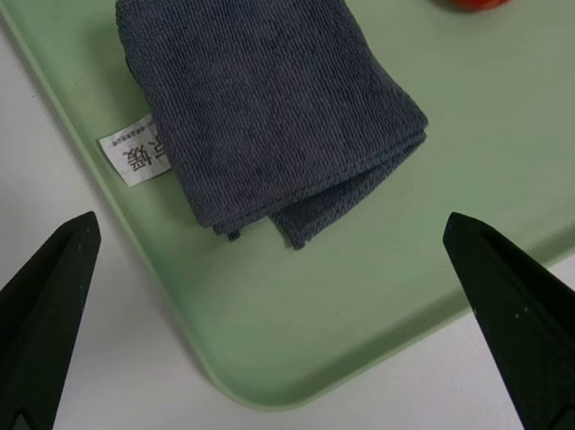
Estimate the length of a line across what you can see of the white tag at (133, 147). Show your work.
Real size: about 2.5 cm
Opposite edges: (124, 128), (149, 179)
Size in the image = sqrt((149 - 124)^2 + (179 - 128)^2) = 57 px
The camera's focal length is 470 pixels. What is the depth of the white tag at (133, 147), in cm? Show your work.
Distance = focal length * real size / size in the image = 470 * 2.5 / 57 = 20.6 cm
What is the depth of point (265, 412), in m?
0.226
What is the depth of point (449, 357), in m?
0.227
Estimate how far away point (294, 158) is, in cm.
17.9
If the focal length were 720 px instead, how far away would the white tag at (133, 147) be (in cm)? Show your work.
Distance = focal length * real size / size in the image = 720 * 2.5 / 57 = 31.6 cm
